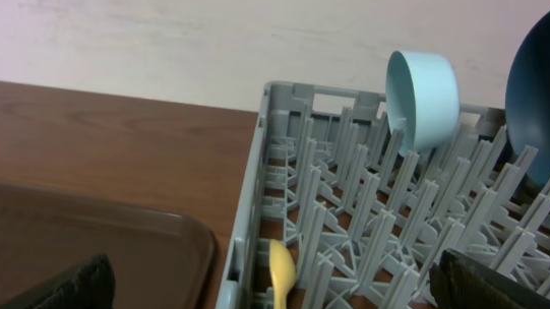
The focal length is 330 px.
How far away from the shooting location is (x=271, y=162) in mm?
459

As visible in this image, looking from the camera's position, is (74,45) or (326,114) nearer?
(326,114)

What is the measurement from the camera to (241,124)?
1.845ft

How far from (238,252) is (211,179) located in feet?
0.753

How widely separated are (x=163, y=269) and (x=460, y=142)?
1.421 feet

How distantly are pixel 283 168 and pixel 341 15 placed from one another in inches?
10.73

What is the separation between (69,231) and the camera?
31.3 cm

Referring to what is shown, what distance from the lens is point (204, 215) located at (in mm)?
356

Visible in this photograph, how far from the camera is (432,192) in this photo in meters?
0.296

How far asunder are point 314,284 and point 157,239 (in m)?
0.179

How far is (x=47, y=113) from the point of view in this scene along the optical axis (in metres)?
0.520

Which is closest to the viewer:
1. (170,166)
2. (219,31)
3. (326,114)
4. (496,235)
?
(496,235)

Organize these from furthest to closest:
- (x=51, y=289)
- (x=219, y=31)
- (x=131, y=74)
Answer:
(x=131, y=74) > (x=219, y=31) > (x=51, y=289)

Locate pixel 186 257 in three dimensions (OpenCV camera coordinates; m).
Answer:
(-0.082, 0.096, 0.303)

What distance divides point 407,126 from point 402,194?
8.0 cm

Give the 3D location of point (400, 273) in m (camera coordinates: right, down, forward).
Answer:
(0.078, 0.075, 0.206)

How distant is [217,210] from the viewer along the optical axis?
1.203 ft

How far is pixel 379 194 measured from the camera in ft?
1.365

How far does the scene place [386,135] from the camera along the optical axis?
0.474 meters

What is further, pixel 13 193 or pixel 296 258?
pixel 13 193

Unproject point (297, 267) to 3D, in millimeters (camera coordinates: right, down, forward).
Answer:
(20, 99, 287)

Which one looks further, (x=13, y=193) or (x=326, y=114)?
(x=326, y=114)

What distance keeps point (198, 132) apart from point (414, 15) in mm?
384
